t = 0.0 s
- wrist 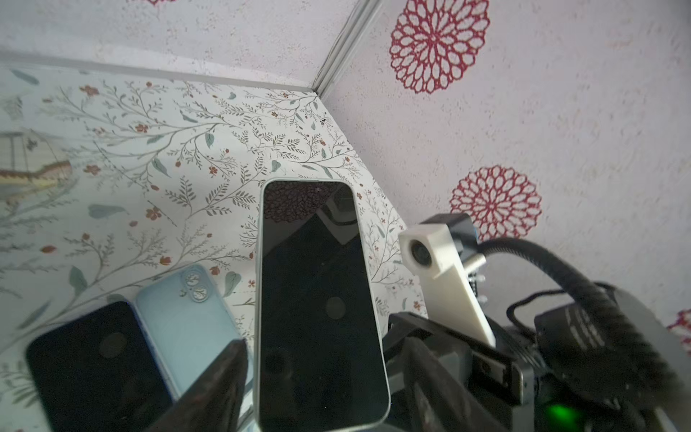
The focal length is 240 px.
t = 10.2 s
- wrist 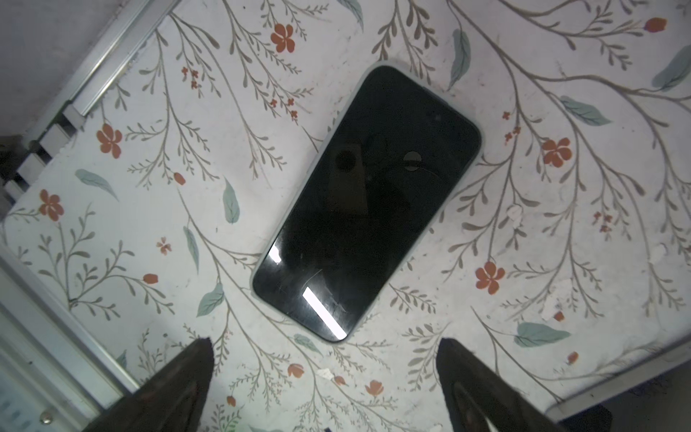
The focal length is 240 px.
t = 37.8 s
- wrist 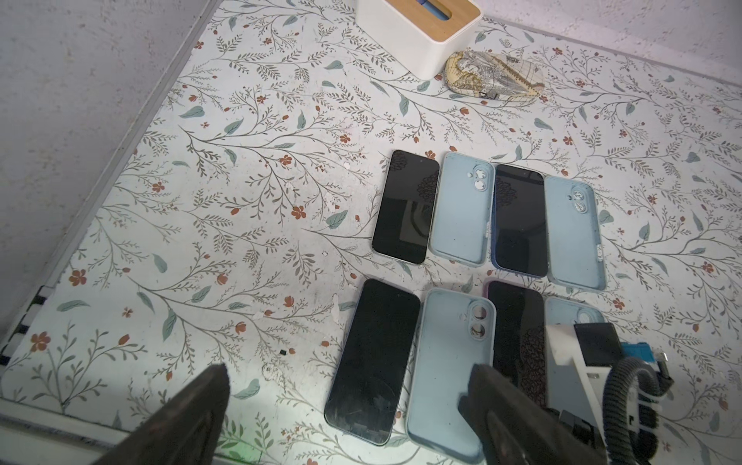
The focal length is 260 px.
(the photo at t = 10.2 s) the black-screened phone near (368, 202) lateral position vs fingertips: 22 millimeters to the right.
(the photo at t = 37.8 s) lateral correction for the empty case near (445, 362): Right.
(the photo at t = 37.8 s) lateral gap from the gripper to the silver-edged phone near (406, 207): 69 millimeters to the right.
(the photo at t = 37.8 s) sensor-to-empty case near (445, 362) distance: 291 millimeters.
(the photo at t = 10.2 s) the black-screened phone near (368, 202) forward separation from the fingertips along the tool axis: 61 millimeters.
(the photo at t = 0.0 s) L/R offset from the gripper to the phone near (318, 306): 7 millimeters to the left.
